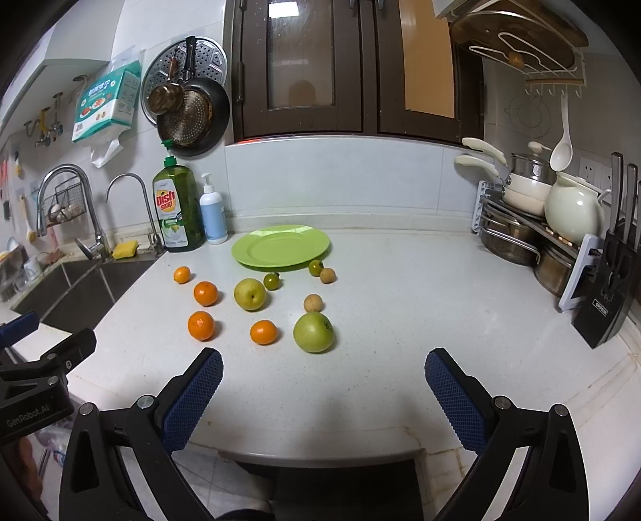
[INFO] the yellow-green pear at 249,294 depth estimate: 14.0 inches
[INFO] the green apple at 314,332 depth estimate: 11.2 inches
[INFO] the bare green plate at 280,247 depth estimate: 22.3 inches
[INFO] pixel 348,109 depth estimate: 22.4 inches
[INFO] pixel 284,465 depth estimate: 7.4 inches
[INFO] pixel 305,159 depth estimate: 23.1 inches
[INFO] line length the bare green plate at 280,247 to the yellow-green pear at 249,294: 9.1 inches
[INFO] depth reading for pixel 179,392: 2.8 inches
